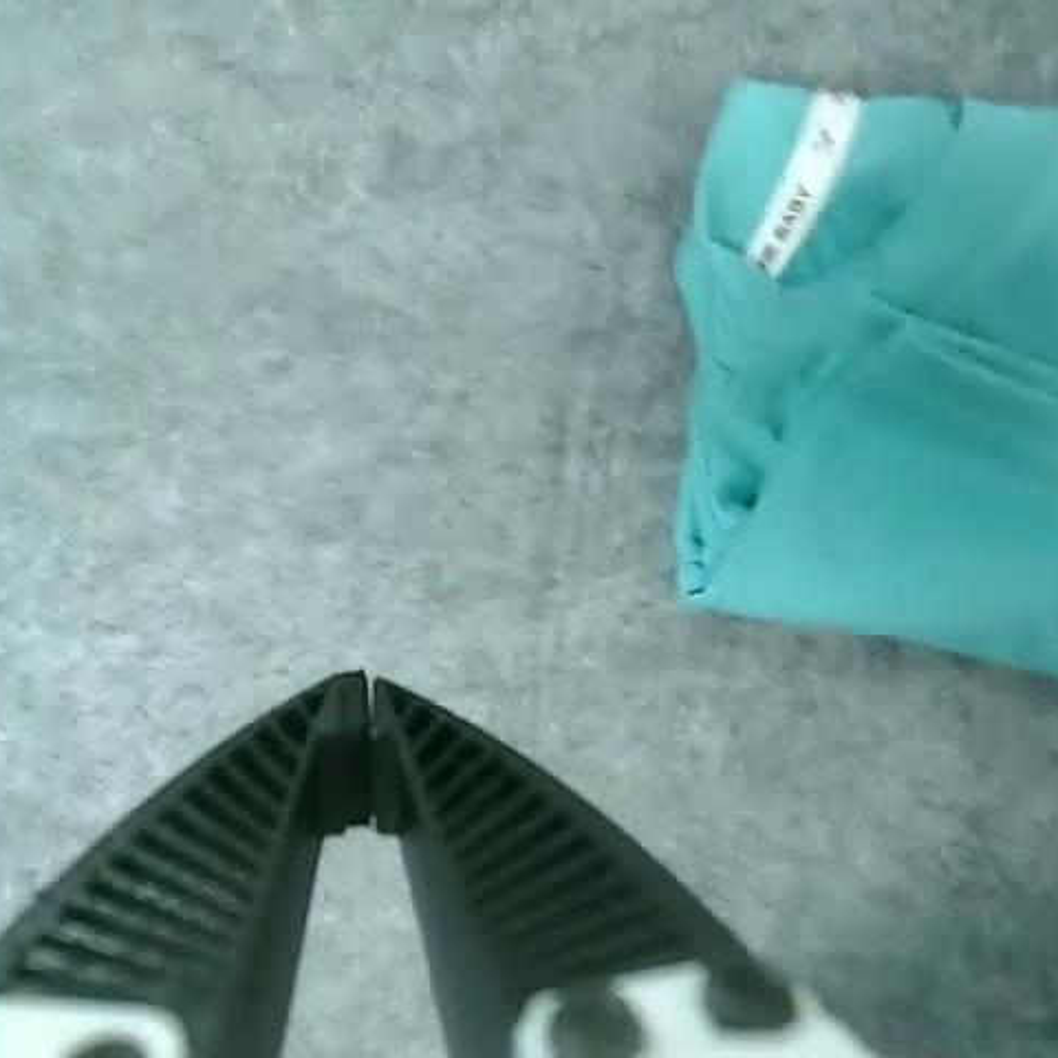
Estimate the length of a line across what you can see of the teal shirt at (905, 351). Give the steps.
True span ≈ 12.4 cm
Endpoints: (905, 100), (905, 638)
Span in pixels = 638 - 100 = 538 px
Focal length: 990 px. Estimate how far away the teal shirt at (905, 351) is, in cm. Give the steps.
Distance from the camera = focal length · true span / span in pixels = 990 · 12.4 / 538 = 22.8 cm
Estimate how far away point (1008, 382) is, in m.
0.225
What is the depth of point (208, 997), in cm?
7.9
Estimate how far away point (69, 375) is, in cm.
29.0
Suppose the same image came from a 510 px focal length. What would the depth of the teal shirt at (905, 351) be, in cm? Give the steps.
Distance from the camera = focal length · true span / span in pixels = 510 · 12.4 / 538 = 11.8 cm
